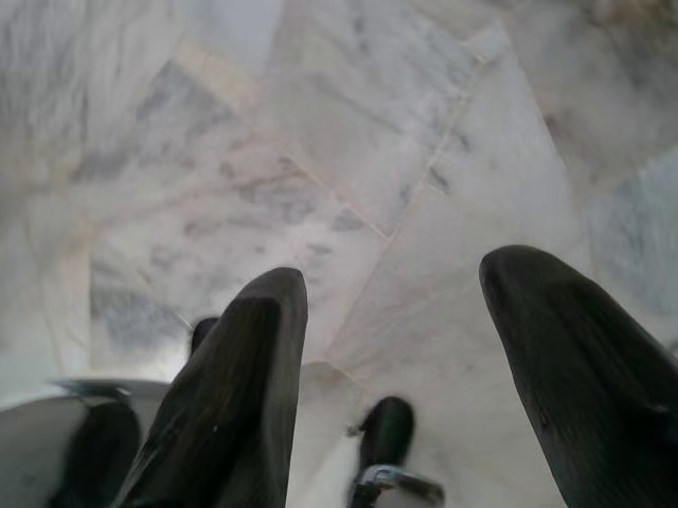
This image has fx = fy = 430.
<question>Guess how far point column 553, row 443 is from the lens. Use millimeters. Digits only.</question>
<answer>73</answer>
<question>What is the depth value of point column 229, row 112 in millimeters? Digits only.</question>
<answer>695</answer>
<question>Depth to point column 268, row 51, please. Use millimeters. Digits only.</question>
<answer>694</answer>
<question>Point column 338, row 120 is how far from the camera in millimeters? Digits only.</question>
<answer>673</answer>
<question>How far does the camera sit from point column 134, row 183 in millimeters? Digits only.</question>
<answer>708</answer>
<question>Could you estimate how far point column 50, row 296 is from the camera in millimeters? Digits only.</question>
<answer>715</answer>
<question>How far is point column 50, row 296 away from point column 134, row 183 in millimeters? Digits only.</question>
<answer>239</answer>
